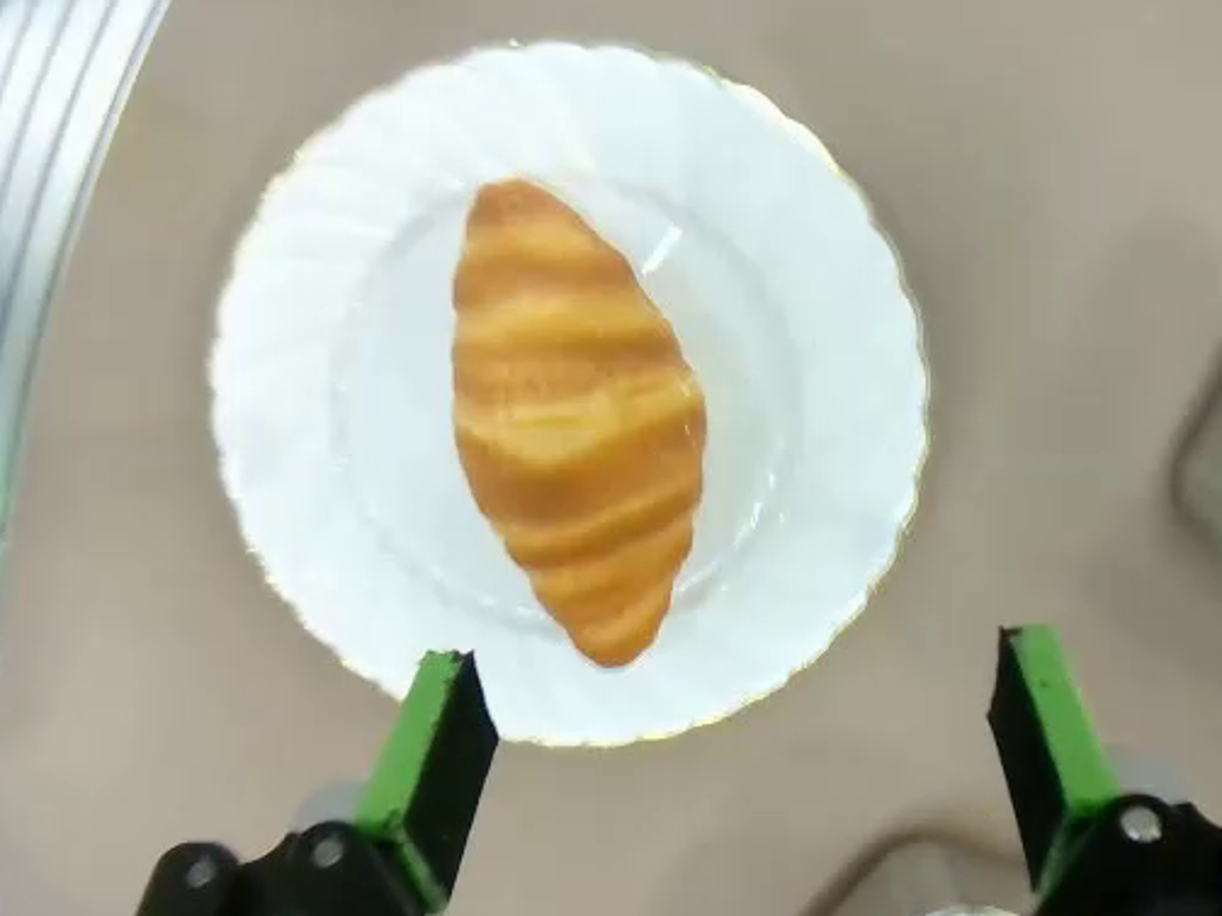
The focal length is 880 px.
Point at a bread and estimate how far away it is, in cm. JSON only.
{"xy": [579, 419], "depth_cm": 22.4}
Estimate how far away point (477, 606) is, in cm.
27.8
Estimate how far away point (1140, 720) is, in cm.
31.5
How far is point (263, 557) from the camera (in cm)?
26.5
